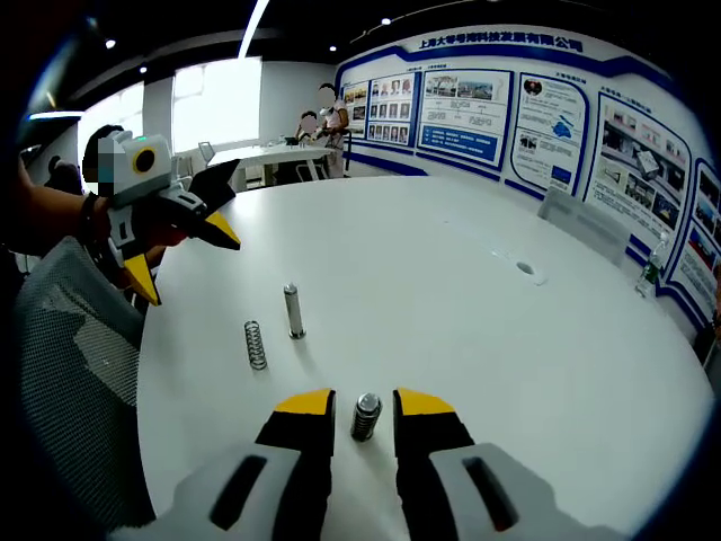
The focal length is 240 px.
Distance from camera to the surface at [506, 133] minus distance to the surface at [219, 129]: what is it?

roughly -142.8 centimetres

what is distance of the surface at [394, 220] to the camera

roughly 49.7 centimetres

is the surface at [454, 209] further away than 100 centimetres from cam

no

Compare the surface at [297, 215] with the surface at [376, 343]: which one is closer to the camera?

the surface at [376, 343]

